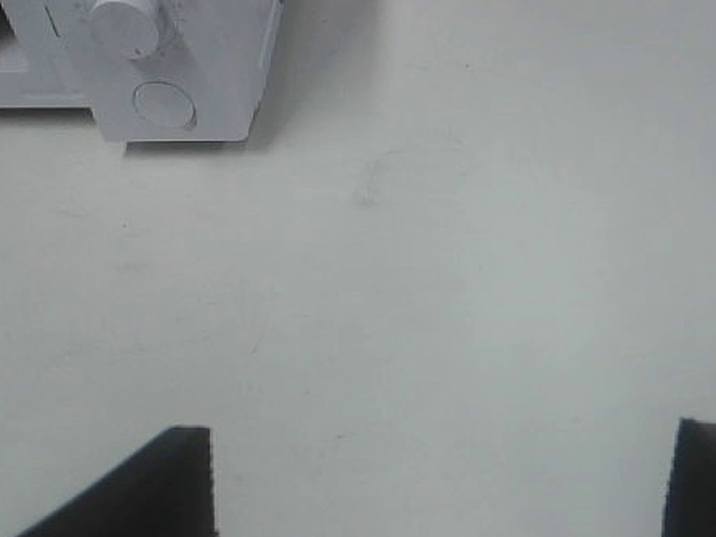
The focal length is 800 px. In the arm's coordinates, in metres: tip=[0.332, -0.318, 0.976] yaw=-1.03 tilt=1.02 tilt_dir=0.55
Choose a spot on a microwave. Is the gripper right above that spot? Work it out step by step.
Microwave: pixel (202, 16)
Going straight down, the gripper lands: below the picture
Gap right in the picture ≈ -0.132 m
Gap up in the picture ≈ 0.346 m
Picture right, in the arm's axes = (cos(yaw), sin(yaw)) = (cos(-1.03), sin(-1.03)) = (0.515, -0.857)
Picture up, in the arm's axes = (-sin(yaw), cos(yaw)) = (0.857, 0.515)
Move = gap right × picture right + gap up × picture up = -0.132 × (0.515, -0.857) + 0.346 × (0.857, 0.515) = (0.229, 0.291) m
New position = tip + move = (0.332, -0.318) + (0.229, 0.291) = (0.561, -0.027) m
Distance to move = √(0.229² + 0.291²) = 0.370 m
Lined up (within 0.02 m)? 0.370 ≥ 0.02, so no
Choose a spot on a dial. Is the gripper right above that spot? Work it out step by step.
Dial: pixel (125, 20)
Going straight down, the gripper lands: below the picture
Gap right in the picture ≈ -0.168 m
Gap up in the picture ≈ 0.331 m
Picture right, in the arm's axes = (cos(yaw), sin(yaw)) = (cos(-1.03), sin(-1.03)) = (0.515, -0.857)
Picture up, in the arm's axes = (-sin(yaw), cos(yaw)) = (0.857, 0.515)
Move = gap right × picture right + gap up × picture up = -0.168 × (0.515, -0.857) + 0.331 × (0.857, 0.515) = (0.197, 0.314) m
New position = tip + move = (0.332, -0.318) + (0.197, 0.314) = (0.529, -0.004) m
Distance to move = √(0.197² + 0.314²) = 0.371 m
Lined up (within 0.02 m)? 0.371 ≥ 0.02, so no
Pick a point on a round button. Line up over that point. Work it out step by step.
Round button: pixel (162, 103)
Going straight down, the gripper lands: below the picture
Gap right in the picture ≈ -0.169 m
Gap up in the picture ≈ 0.342 m
Picture right, in the arm's axes = (cos(yaw), sin(yaw)) = (cos(-1.03), sin(-1.03)) = (0.515, -0.857)
Picture up, in the arm's axes = (-sin(yaw), cos(yaw)) = (0.857, 0.515)
Move = gap right × picture right + gap up × picture up = -0.169 × (0.515, -0.857) + 0.342 × (0.857, 0.515) = (0.206, 0.321) m
New position = tip + move = (0.332, -0.318) + (0.206, 0.321) = (0.538, 0.003) m
Distance to move = √(0.206² + 0.321²) = 0.381 m
Lined up before moving (within 0.02 m)? 0.381 ≥ 0.02, so no
